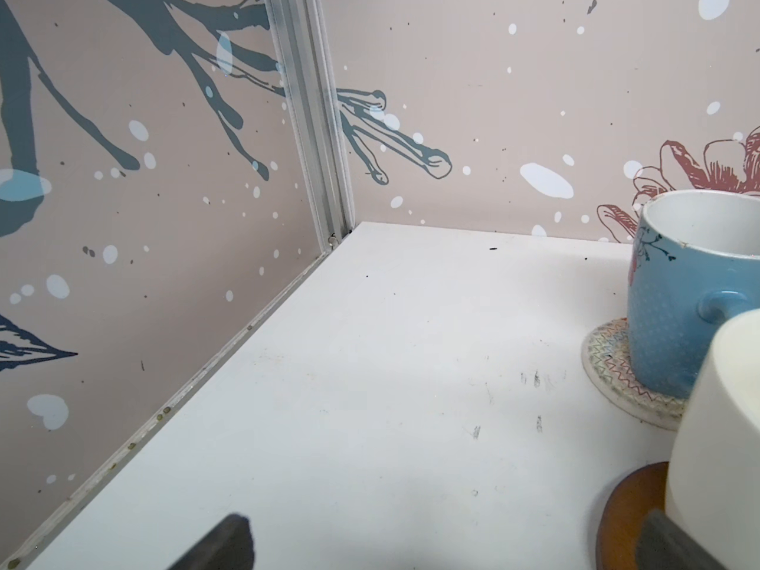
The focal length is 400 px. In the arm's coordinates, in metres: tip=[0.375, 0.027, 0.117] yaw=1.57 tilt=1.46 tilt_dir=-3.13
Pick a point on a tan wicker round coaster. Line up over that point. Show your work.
Tan wicker round coaster: pixel (605, 353)
Spot straight below the gripper: below the picture
Offset right in the picture ≈ 0.119 m
Offset up in the picture ≈ 0.172 m
Picture right, in the arm's axes = (cos(yaw), sin(yaw)) = (cos(1.57), sin(1.57)) = (0.001, 1.000)
Picture up, in the arm's axes = (-sin(yaw), cos(yaw)) = (-1.000, 0.001)
Move = offset right × picture right + offset up × picture up = 0.119 × (0.001, 1.000) + 0.172 × (-1.000, 0.001) = (-0.172, 0.119) m
New position = tip + move = (0.375, 0.027) + (-0.172, 0.119) = (0.203, 0.146) m
Length of the move = √((-0.172)² + 0.119²) = 0.209 m
Already lined up (within 0.02 m)? 0.209 ≥ 0.02, so no
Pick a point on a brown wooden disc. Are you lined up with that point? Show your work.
Brown wooden disc: pixel (637, 496)
Spot straight below the gripper: below the picture
Offset right in the picture ≈ 0.097 m
Offset up in the picture ≈ 0.066 m
Picture right, in the arm's axes = (cos(yaw), sin(yaw)) = (cos(1.57), sin(1.57)) = (0.001, 1.000)
Picture up, in the arm's axes = (-sin(yaw), cos(yaw)) = (-1.000, 0.001)
Move = offset right × picture right + offset up × picture up = 0.097 × (0.001, 1.000) + 0.066 × (-1.000, 0.001) = (-0.066, 0.097) m
New position = tip + move = (0.375, 0.027) + (-0.066, 0.097) = (0.309, 0.124) m
Length of the move = √((-0.066)² + 0.097²) = 0.117 m
Lined up (within 0.02 m)? 0.117 ≥ 0.02, so no
